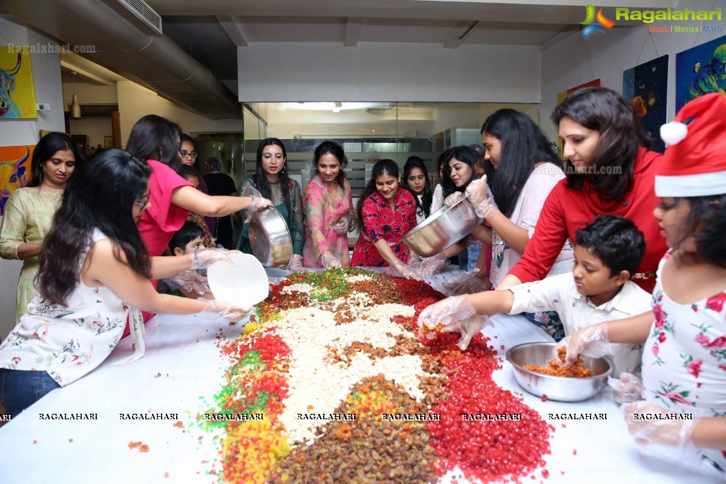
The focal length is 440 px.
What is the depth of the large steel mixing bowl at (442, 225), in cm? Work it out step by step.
Edges: (411, 250), (474, 208)
Physical span: about 35.3 cm
Span in pixels = sqrt((474 - 411)^2 + (250 - 208)^2) = 76 px
Depth = focal length * physical span / span in pixels = 440 * 35.3 / 76 = 204.4 cm
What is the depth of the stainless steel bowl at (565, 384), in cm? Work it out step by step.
Edges: (506, 355), (607, 385)
Physical span: about 30.7 cm
Span in pixels = sqrt((607 - 506)^2 + (385 - 355)^2) = 105 px
Depth = focal length * physical span / span in pixels = 440 * 30.7 / 105 = 128.6 cm
